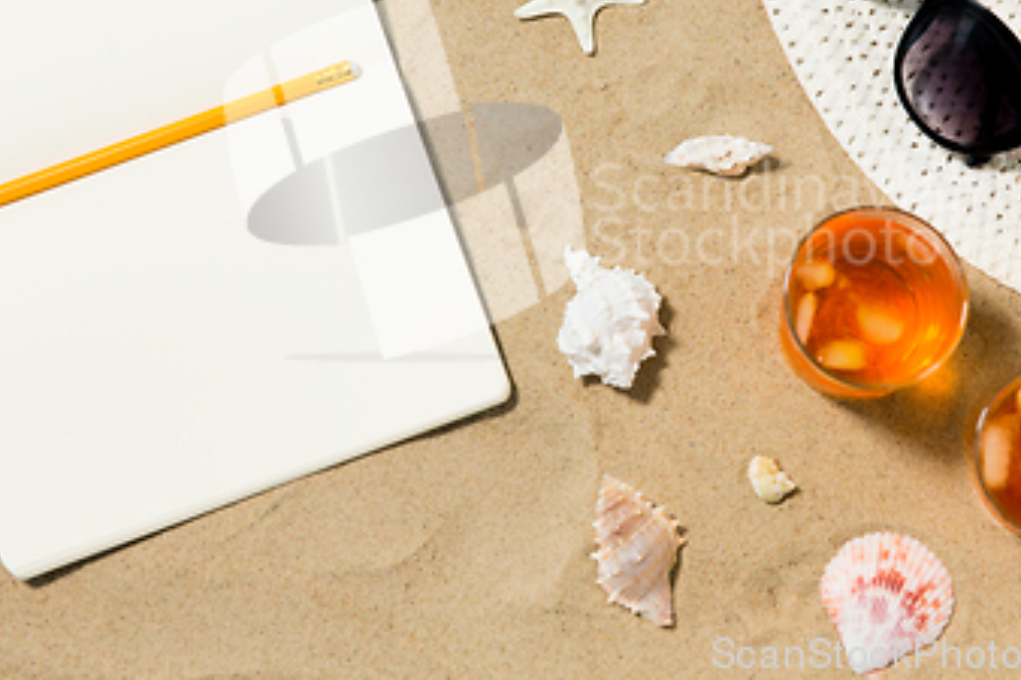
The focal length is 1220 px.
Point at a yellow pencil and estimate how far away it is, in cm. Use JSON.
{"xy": [155, 140], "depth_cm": 50.6}
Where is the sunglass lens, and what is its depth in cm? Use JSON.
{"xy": [971, 77], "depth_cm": 47.9}
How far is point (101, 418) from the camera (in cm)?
50.7
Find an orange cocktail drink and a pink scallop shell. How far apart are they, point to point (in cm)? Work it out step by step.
Orange cocktail drink: pixel (871, 303), depth ≈ 48.9 cm
Pink scallop shell: pixel (886, 599), depth ≈ 50.7 cm
Difference across the image ≈ 12.6 cm
Depth difference = 50.7 - 48.9 = 1.8 cm
Distance = √(difference across the image² + depth difference²) = √(12.6² + 1.8²) = 12.7 cm
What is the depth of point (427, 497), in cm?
51.7
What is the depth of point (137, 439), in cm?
50.6
